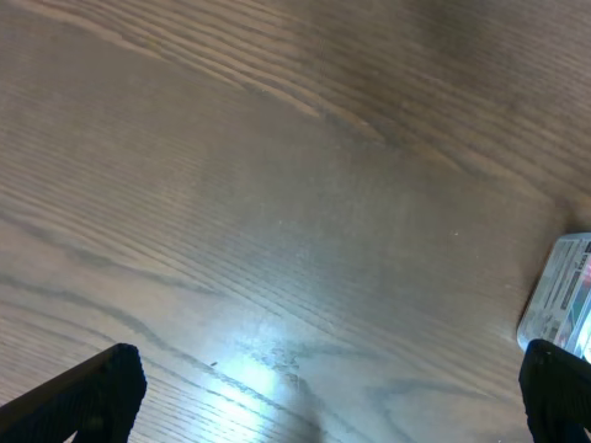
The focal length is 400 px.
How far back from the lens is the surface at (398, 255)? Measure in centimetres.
It's about 35.2 cm away.
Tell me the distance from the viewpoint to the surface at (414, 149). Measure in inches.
I'd estimate 13.9 in.
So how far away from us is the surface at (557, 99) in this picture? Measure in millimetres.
Maybe 340 mm.
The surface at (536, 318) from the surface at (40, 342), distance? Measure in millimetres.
It comes to 440 mm.
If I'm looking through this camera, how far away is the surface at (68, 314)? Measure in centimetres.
Around 38.1 cm.
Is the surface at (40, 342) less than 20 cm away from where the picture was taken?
No
